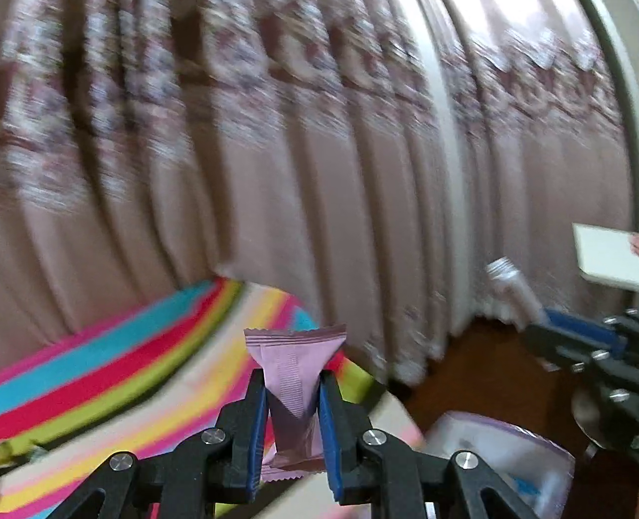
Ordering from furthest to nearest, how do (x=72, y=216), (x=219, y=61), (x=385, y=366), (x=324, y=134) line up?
(x=385, y=366) → (x=324, y=134) → (x=219, y=61) → (x=72, y=216)

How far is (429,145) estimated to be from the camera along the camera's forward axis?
1.068 metres

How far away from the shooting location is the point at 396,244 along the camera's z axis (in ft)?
3.268

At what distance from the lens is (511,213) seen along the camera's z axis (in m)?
1.264

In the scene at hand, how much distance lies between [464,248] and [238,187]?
1144 millimetres

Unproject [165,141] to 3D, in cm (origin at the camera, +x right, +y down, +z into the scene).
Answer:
(-30.9, -25.4, 54.2)

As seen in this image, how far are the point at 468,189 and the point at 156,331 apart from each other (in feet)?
4.706

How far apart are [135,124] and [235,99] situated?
0.229m

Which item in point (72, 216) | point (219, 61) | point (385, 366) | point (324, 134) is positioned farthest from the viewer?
point (385, 366)

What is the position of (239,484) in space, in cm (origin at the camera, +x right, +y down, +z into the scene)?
(-2.0, 5.9, 6.2)

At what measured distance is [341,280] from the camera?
2.872 feet

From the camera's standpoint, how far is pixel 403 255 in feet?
3.326

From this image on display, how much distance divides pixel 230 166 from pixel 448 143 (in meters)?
1.035

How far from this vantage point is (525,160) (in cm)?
112.4

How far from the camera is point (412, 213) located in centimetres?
99.3

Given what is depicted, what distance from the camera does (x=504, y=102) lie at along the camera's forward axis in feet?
3.624

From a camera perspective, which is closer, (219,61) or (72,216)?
(72,216)

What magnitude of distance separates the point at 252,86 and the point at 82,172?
408 mm

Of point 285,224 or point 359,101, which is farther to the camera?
point 359,101

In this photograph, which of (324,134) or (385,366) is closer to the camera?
(324,134)

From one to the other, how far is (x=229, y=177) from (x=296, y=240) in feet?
0.738

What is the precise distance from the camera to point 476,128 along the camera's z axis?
4.089 feet

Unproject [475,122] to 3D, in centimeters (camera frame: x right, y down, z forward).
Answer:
(76.1, -68.0, 123.9)
